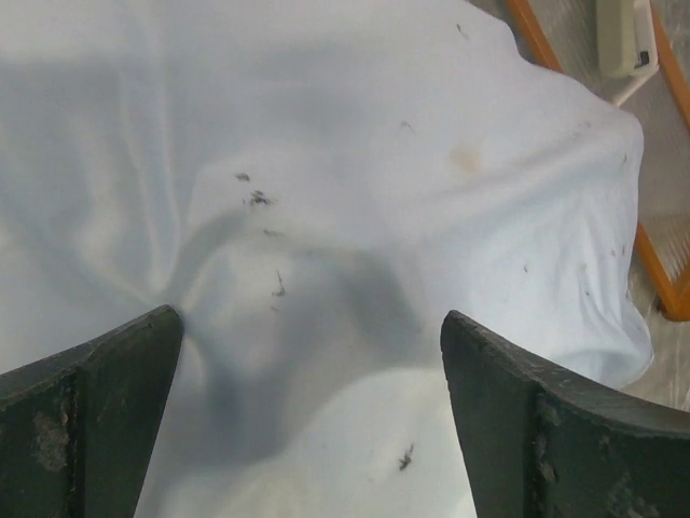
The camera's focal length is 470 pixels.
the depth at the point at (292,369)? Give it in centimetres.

15.4

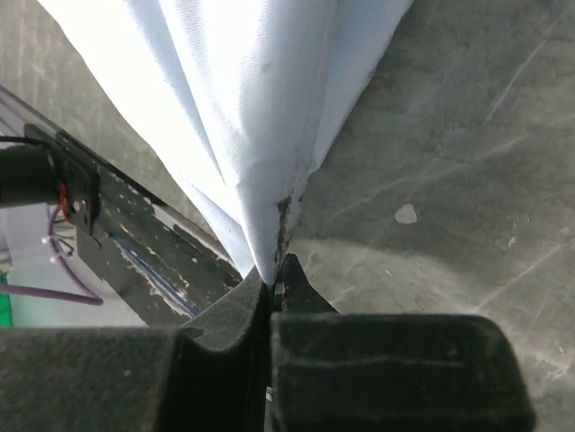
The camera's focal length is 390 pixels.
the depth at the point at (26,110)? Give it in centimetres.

50.2

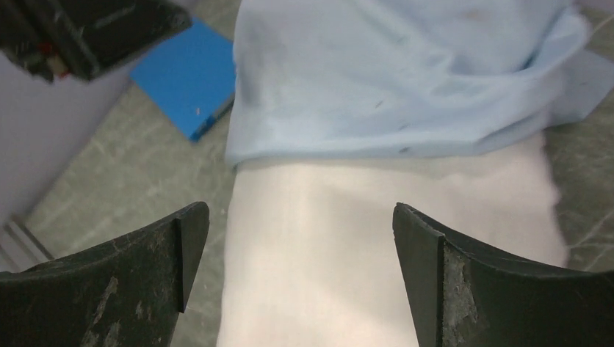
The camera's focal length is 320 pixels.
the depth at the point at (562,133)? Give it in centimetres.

37.4

